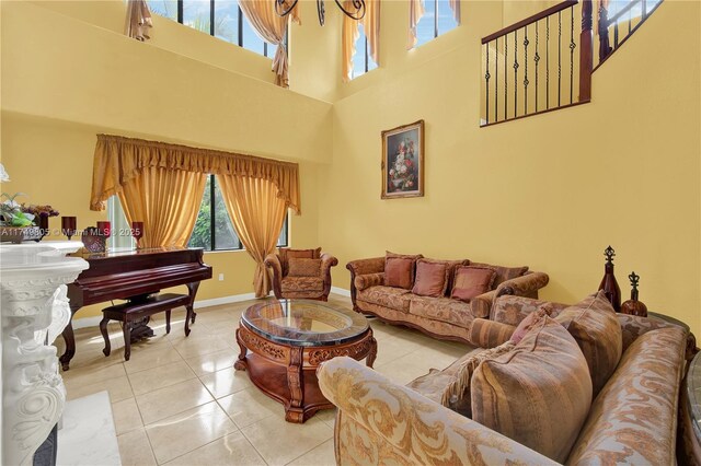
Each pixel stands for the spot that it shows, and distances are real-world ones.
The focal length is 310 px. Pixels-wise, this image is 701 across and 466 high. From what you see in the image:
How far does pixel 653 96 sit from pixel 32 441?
4.27m

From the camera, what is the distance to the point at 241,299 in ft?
16.4

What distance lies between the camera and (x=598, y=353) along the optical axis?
46.6 inches

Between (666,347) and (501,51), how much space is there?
149 inches

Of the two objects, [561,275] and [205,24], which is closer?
[561,275]

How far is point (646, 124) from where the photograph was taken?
260cm

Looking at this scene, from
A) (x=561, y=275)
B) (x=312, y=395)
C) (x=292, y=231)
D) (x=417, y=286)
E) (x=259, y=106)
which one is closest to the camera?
(x=312, y=395)

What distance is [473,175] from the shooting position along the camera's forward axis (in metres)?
3.85

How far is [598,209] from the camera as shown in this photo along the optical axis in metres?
2.92

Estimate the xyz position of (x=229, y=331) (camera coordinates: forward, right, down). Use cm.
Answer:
(362, -142, 116)

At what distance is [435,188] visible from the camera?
4.24 m

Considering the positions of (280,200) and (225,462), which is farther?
(280,200)

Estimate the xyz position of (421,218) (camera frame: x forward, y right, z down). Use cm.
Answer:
(441, 101, -21)

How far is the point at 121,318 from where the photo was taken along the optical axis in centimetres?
282

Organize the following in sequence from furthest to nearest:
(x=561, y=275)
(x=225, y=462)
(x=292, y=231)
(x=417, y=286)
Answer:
(x=292, y=231) → (x=417, y=286) → (x=561, y=275) → (x=225, y=462)

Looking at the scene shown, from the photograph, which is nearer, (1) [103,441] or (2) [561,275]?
(1) [103,441]

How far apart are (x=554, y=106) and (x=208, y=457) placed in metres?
4.50

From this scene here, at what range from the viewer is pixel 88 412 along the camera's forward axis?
207 centimetres

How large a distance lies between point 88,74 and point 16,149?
3.67 feet

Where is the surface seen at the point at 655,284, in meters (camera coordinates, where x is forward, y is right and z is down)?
(2.57, 2.53, 0.43)

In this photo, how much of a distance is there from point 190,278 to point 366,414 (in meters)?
3.05

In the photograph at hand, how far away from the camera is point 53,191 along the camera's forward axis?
3.57m

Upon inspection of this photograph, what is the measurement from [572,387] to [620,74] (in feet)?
10.3
